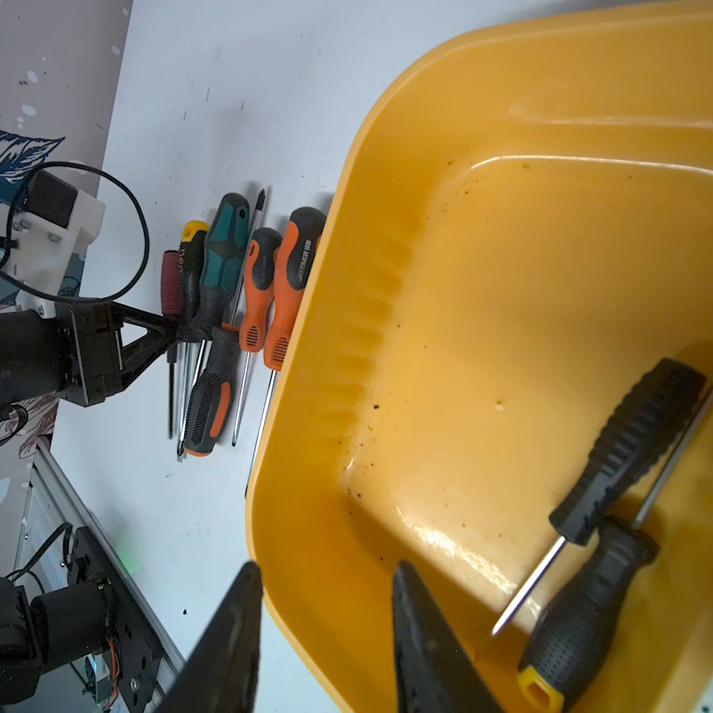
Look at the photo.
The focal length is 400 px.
move to the black-and-yellow flat-blade screwdriver seen at x=570, y=642 in tool frame:
right by 9.0 cm, down by 6.5 cm, forward by 2.4 cm
